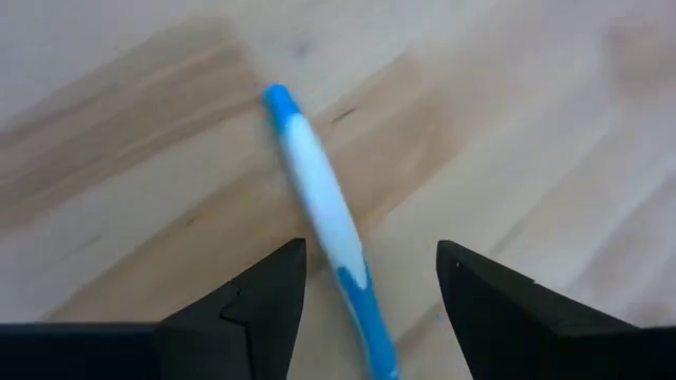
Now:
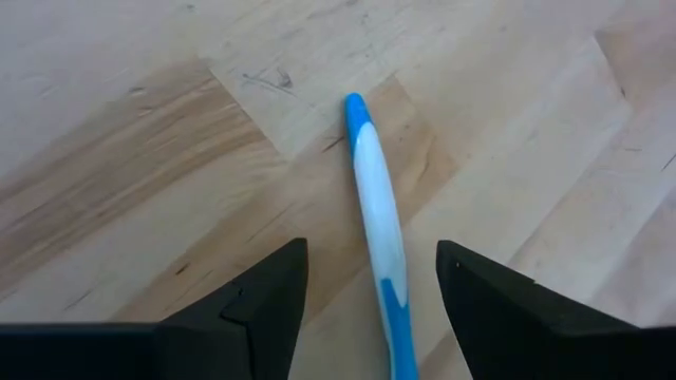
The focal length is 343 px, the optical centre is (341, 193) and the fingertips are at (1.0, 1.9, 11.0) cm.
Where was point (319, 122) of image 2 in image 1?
[330, 94]
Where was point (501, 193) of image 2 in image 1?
[492, 182]
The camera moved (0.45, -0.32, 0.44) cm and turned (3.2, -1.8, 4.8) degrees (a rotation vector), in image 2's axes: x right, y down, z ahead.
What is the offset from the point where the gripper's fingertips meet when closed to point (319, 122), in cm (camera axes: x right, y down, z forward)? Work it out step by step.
Same point in image 1: (330, 94)
Lens distortion: small
With the camera's turn undone = (330, 94) rotated by (-3.2, 1.8, -4.8) degrees = (334, 115)
Disparity in x = 334 - 319 = 15 px
Pixels from centre = 334 - 341 = -7 px
Depth = (focal length * move right - pixels from centre * move ahead) / disparity = (343 * 0.45 - (-7) * 0.44) / 15 = (154.35 - (-3.08)) / 15 = 157.43 / 15 = 10.5 cm
Right of the camera = (x - centre x) * depth / focal length = (319 - 341) * 10.5 / 343 = -0.7 cm
Down from the camera = (y - centre y) * depth / focal length = (122 - 193) * 10.5 / 343 = -2.2 cm
Offset = (right, down, depth) - fingertips = (-0.7, -2.2, 10.5) - (1.0, 1.9, 11.0) = (-1.7, -4.1, -0.5) cm
Is that point where the fingertips would close? no
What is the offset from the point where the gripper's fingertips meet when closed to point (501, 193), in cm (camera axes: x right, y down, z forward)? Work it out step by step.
Same point in image 1: (492, 182)
Lens distortion: small
With the camera's turn undone = (492, 182) rotated by (-3.2, 1.8, -4.8) degrees = (504, 188)
Disparity in y = 188 - 193 = -5 px, too small to triangulate
Depth ≈ 13.5 cm
Right of the camera = (x - centre x) * depth / focal length = (501 - 341) * 13.5 / 343 = 6.3 cm
Down from the camera = (y - centre y) * depth / focal length = (193 - 193) * 13.5 / 343 = 0.0 cm
Offset = (right, down, depth) - fingertips = (6.3, 0.0, 13.5) - (1.0, 1.9, 11.0) = (5.3, -1.9, 2.5) cm
Is that point where the fingertips would close? no
